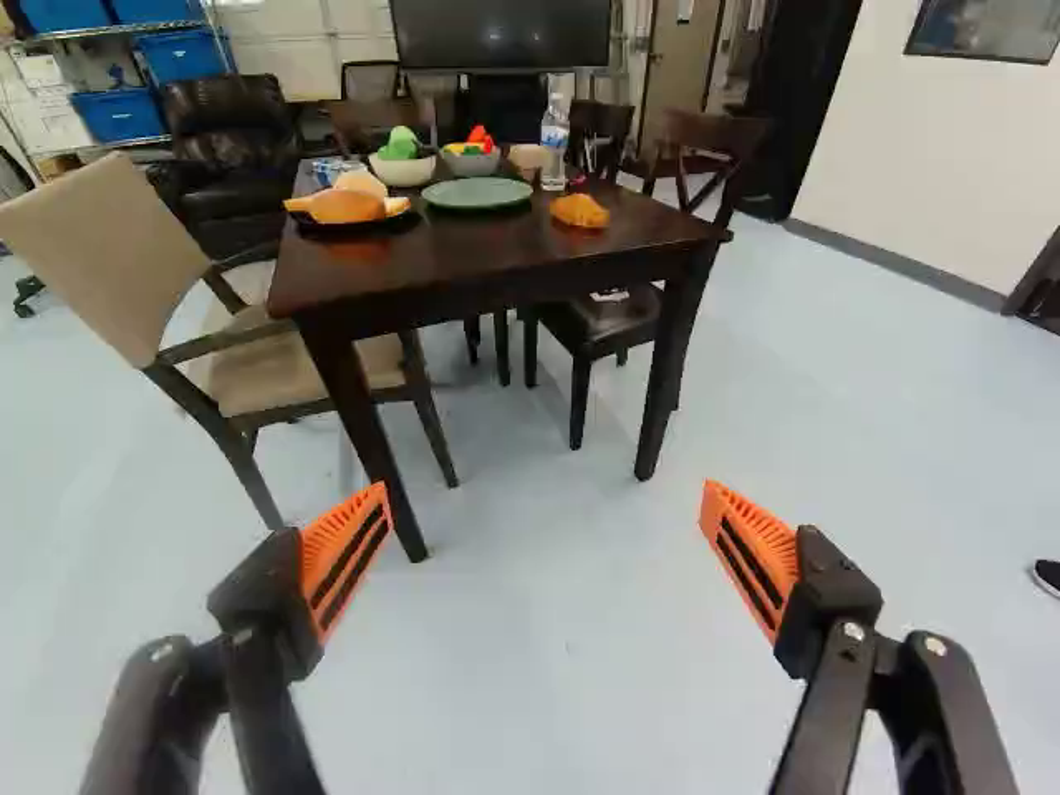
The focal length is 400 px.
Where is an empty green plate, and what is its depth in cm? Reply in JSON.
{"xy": [477, 194], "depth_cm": 91.9}
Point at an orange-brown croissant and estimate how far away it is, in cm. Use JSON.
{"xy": [580, 209], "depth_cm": 74.5}
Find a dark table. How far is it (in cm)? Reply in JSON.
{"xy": [482, 255], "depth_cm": 65.4}
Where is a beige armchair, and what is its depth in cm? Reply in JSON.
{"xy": [250, 355], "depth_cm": 93.7}
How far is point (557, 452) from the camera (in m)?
1.25
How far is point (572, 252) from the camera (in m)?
0.67
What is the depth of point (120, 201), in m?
0.73
